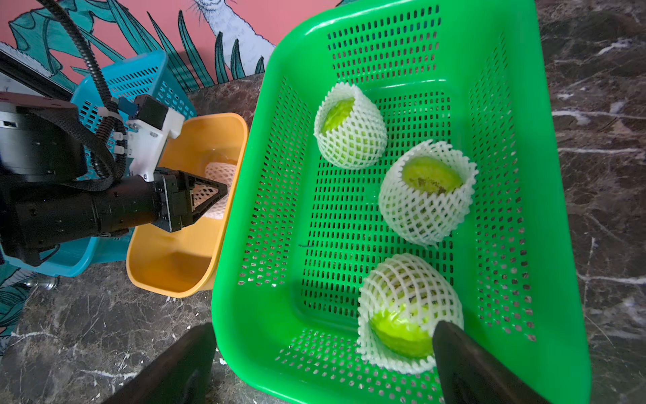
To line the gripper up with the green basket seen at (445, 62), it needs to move 6.0 inches to the right.
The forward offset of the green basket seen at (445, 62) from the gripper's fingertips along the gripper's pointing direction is 10.4 inches.
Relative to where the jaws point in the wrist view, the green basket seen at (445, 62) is 4.4 inches up.
